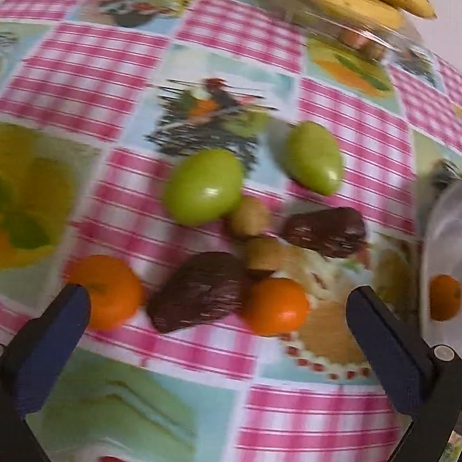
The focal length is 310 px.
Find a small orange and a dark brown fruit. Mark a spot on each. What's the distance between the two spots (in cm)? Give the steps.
Small orange: at (111, 282), depth ≈ 13.7 cm
Dark brown fruit: at (209, 286), depth ≈ 14.8 cm
Offset across the image ≈ 4.7 cm
Depth offset = 14.8 - 13.7 = 1.1 cm
Straight-line distance = √(offset across the image² + depth offset²) = √(4.7² + 1.1²) = 4.8 cm
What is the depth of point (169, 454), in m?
0.124
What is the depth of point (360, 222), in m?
0.180
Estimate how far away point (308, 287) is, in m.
0.187
